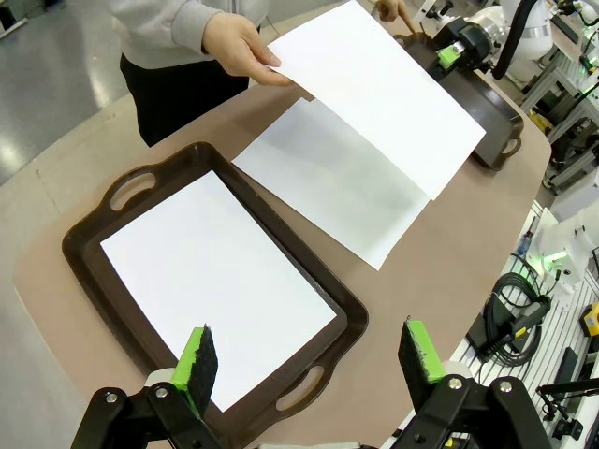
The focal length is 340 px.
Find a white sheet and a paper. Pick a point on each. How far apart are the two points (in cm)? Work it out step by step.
White sheet: pixel (311, 159), depth: about 57.5 cm
Paper: pixel (197, 262), depth: about 46.4 cm
Gap across the image: about 23.6 cm
Depth gap = 57.5 - 46.4 = 11.1 cm
Straight-line distance = sqrt(gap across the image^2 + depth gap^2) = sqrt(23.6^2 + 11.1^2) = 26.1 cm
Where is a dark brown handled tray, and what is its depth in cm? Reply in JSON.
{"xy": [255, 413], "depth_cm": 40.2}
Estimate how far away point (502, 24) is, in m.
0.47
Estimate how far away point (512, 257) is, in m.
0.76
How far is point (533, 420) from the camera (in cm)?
6.9
